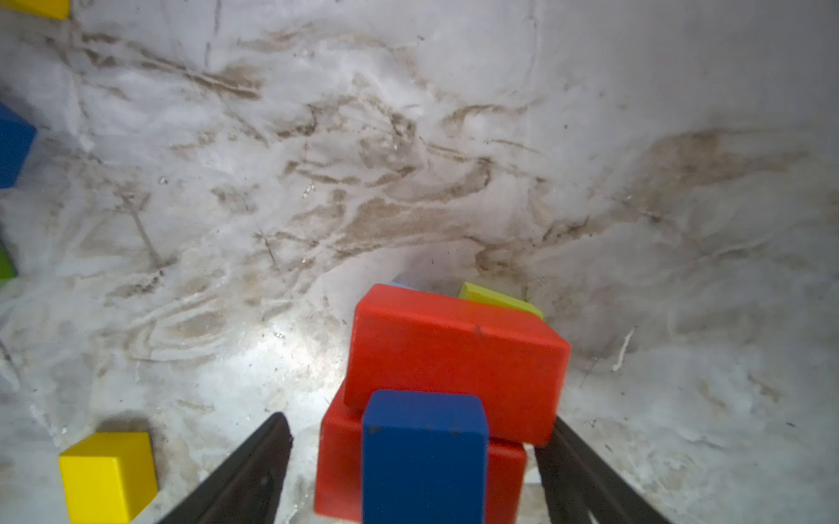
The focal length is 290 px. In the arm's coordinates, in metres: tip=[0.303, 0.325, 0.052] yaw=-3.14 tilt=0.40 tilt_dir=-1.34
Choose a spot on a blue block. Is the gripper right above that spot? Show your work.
Blue block: pixel (426, 432)
Going straight down, the gripper lands at: (409, 427)
Error right in the image ≈ 0.006 m
Error up in the image ≈ 0.016 m
Image right, in the arm's axes = (cos(yaw), sin(yaw)) = (cos(-3.14), sin(-3.14)) = (-1.000, -0.002)
Image up, in the arm's axes = (-sin(yaw), cos(yaw)) = (0.002, -1.000)
Move = error right × image right + error up × image up = 0.006 × (-1.000, -0.002) + 0.016 × (0.002, -1.000) = (-0.006, -0.016) m
Target = tip + move = (0.303, 0.325) + (-0.006, -0.016) = (0.297, 0.309) m
Length of the move = √((-0.006)² + (-0.016)²) = 0.017 m
Lined up (within 0.02 m)? 0.017 < 0.02, so yes
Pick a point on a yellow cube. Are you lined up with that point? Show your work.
Yellow cube: pixel (106, 466)
Going straight down, the gripper lands at: (409, 427)
Error right in the image ≈ -0.133 m
Error up in the image ≈ -0.035 m
Image right, in the arm's axes = (cos(yaw), sin(yaw)) = (cos(-3.14), sin(-3.14)) = (-1.000, -0.002)
Image up, in the arm's axes = (-sin(yaw), cos(yaw)) = (0.002, -1.000)
Move = error right × image right + error up × image up = -0.133 × (-1.000, -0.002) + (-0.035) × (0.002, -1.000) = (0.133, 0.035) m
Target = tip + move = (0.303, 0.325) + (0.133, 0.035) = (0.436, 0.360) m
Length of the move = √(0.133² + 0.035²) = 0.138 m
Lined up (within 0.02 m)? 0.138 ≥ 0.02, so no
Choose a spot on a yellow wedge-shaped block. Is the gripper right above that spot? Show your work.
Yellow wedge-shaped block: pixel (476, 293)
Going straight down, the gripper lands at: (409, 427)
Error right in the image ≈ 0.023 m
Error up in the image ≈ 0.037 m
Image right, in the arm's axes = (cos(yaw), sin(yaw)) = (cos(-3.14), sin(-3.14)) = (-1.000, -0.002)
Image up, in the arm's axes = (-sin(yaw), cos(yaw)) = (0.002, -1.000)
Move = error right × image right + error up × image up = 0.023 × (-1.000, -0.002) + 0.037 × (0.002, -1.000) = (-0.023, -0.037) m
Target = tip + move = (0.303, 0.325) + (-0.023, -0.037) = (0.280, 0.288) m
Length of the move = √((-0.023)² + (-0.037)²) = 0.044 m
Lined up (within 0.02 m)? 0.044 ≥ 0.02, so no
